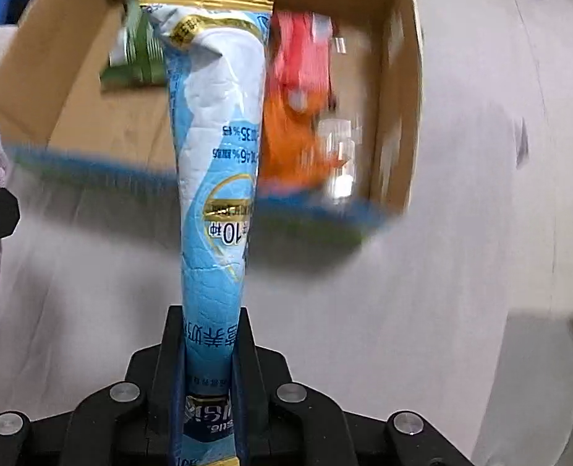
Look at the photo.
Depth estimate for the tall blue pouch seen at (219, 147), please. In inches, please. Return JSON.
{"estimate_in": 3.5}
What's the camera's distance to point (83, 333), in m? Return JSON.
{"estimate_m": 0.278}
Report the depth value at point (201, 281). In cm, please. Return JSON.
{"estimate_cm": 9.4}
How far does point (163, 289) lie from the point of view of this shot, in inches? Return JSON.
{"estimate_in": 11.5}
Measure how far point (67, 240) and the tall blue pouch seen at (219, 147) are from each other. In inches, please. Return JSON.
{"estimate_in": 10.6}
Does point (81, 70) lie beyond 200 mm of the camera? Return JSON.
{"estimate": true}
